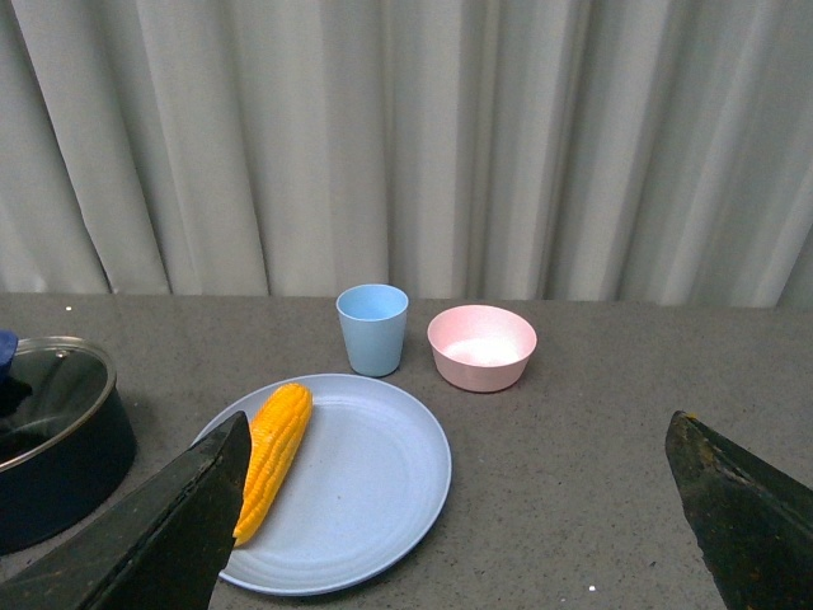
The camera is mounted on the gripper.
I need to point straight at the plate at (367, 491). How much left/right, how much up/down? I need it in mm. Return JSON. Count right and down as positive.
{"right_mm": -42, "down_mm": 273}
The corn at (273, 458): left or right of the hand? Return JSON.
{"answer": "left"}
The plate at (367, 491) — how far ahead of the fingertips along the approach axis? I need it in mm. Return JSON.
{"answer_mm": 215}
Along the approach vector, what's the offset from the TCP to the corn at (273, 458)? I need it in mm. Return JSON.
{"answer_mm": 215}
In the gripper's frame, what's the up/down move from the current aim to the corn at (273, 458)? I need it in mm. Return JSON. Use signs: + is down.
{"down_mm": 235}
